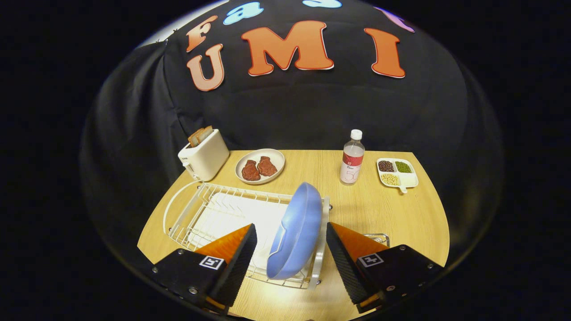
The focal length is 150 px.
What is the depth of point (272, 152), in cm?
59.1
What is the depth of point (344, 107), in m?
0.51
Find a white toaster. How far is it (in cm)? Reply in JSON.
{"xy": [203, 158], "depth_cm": 47.0}
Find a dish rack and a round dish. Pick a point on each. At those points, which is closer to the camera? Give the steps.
Dish rack: at (223, 207), depth ≈ 40.1 cm
Round dish: at (274, 154), depth ≈ 58.6 cm
Compare the depths: 40.1 < 58.6
Closer: dish rack
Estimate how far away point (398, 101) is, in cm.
41.0
